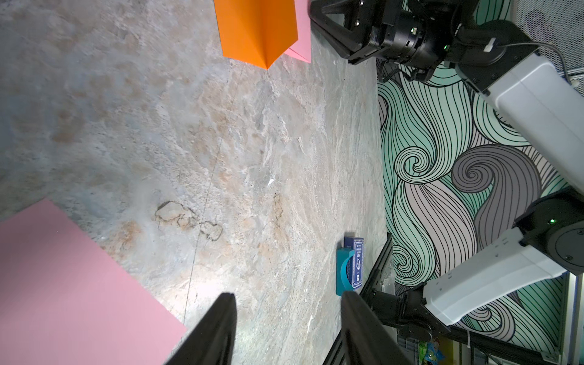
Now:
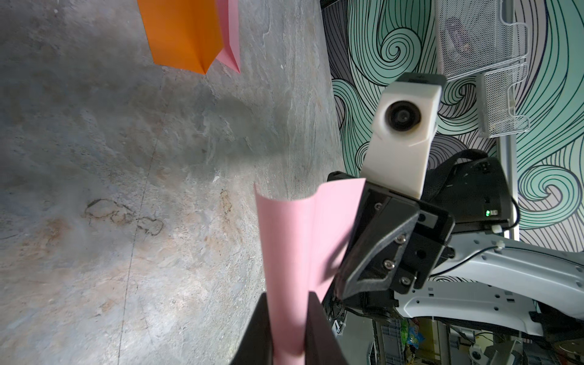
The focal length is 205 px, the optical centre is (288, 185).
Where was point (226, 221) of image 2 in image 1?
[277, 227]
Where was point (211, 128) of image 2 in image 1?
[269, 127]
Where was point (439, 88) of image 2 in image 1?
moved
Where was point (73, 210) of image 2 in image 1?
[145, 212]
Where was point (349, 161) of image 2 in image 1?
[387, 166]
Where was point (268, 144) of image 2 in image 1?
[318, 145]
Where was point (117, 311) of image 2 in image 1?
[178, 320]
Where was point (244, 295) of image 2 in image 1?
[288, 305]
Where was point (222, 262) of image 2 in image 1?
[271, 270]
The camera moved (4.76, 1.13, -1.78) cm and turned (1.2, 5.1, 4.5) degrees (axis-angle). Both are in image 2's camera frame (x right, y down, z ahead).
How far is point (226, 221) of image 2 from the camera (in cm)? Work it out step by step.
In image 1: (277, 227)
Lens distortion: small
With the camera's turn undone = (277, 227) rotated by (-1.2, -5.1, -4.5) degrees = (262, 233)
Disparity in x = 262 − 226 = 36 px
Pixels from centre = 262 − 288 = -26 px
Depth = (focal length × move right − pixels from centre × move ahead) / disparity = (205 × 4.76 − (-26) × (-1.78)) / 36 = (975.8 − 46.28) / 36 = 929.52 / 36 = 25.8 cm
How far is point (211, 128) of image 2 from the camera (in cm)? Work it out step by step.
In image 1: (269, 127)
Lens distortion: small
With the camera's turn undone = (269, 127) rotated by (-1.2, -5.1, -4.5) degrees = (246, 133)
Disparity in x = 246 − 211 = 35 px
Pixels from centre = 246 − 288 = -42 px
Depth = (focal length × move right − pixels from centre × move ahead) / disparity = (205 × 4.76 − (-42) × (-1.78)) / 35 = (975.8 − 74.76) / 35 = 901.04 / 35 = 25.7 cm
